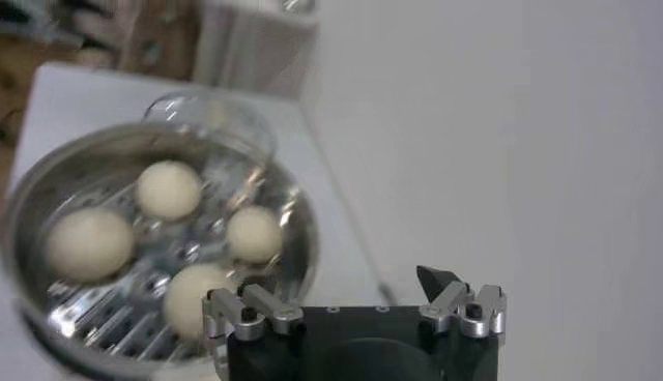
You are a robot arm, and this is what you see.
<question>How far into the scene is the surface at x=6, y=120, counting from the camera? Reply in plain English.</question>
<answer>From the lens, the surface at x=6, y=120 is about 1.387 metres away.</answer>
<question>How far into the scene is the surface at x=255, y=258, counting from the camera? Reply in plain English.</question>
<answer>From the lens, the surface at x=255, y=258 is about 0.427 metres away.</answer>
<question>How far into the scene is the surface at x=30, y=357, counting from the camera? Reply in plain English.</question>
<answer>From the lens, the surface at x=30, y=357 is about 0.408 metres away.</answer>
<question>How far into the scene is the surface at x=319, y=137, counting from the camera? Reply in plain English.</question>
<answer>From the lens, the surface at x=319, y=137 is about 0.896 metres away.</answer>
<question>How far into the scene is the surface at x=342, y=113, counting from the camera? Reply in plain English.</question>
<answer>From the lens, the surface at x=342, y=113 is about 0.808 metres away.</answer>
